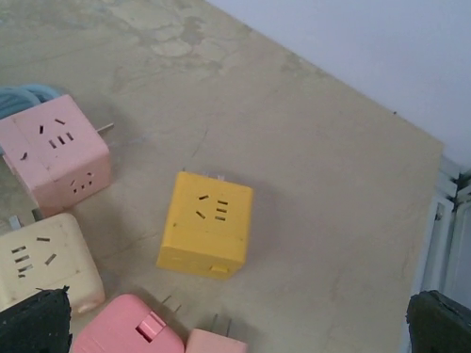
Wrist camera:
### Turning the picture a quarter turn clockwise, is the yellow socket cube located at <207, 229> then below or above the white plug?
Below.

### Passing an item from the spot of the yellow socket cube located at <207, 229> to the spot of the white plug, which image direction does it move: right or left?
Left.

